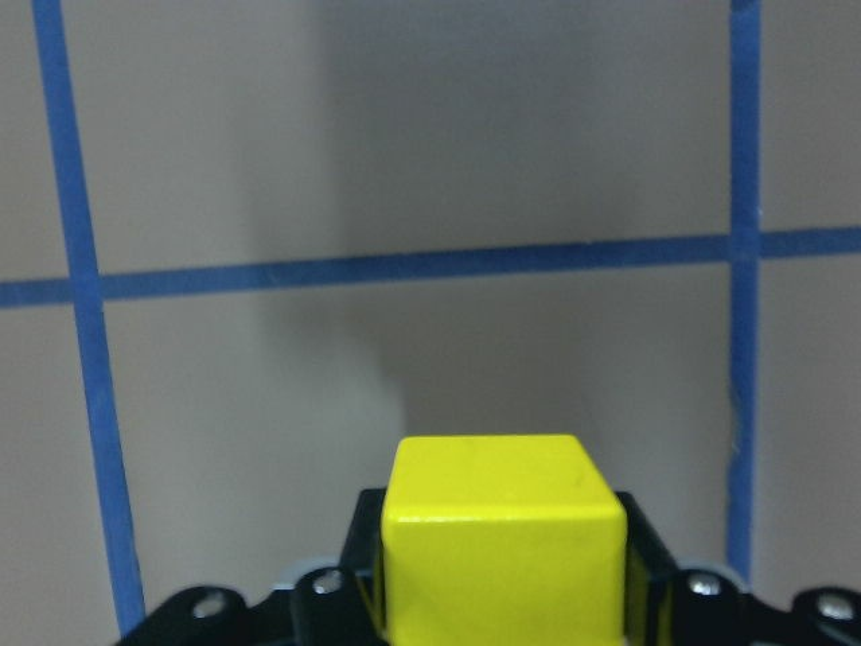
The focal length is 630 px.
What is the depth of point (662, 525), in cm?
24.6
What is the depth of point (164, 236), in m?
0.230
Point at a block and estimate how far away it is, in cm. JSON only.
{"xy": [503, 525], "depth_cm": 13.0}
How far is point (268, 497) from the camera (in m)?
0.246
